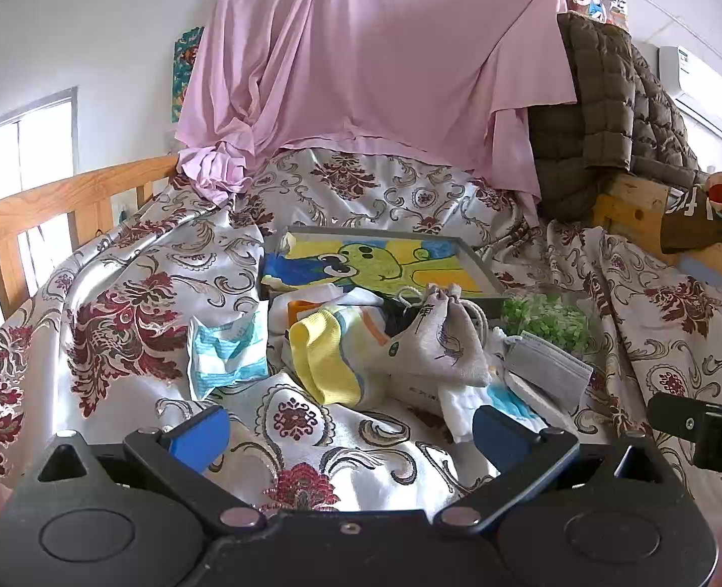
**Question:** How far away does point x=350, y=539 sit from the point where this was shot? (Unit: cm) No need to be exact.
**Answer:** About 5 cm.

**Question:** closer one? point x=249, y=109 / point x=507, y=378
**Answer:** Point x=507, y=378.

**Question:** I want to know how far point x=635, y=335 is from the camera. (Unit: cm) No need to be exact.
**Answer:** About 44 cm.

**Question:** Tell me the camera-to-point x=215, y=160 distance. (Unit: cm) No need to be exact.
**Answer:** About 92 cm.

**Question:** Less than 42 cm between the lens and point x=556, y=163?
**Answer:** No.

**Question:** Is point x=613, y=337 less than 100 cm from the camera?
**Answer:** Yes.

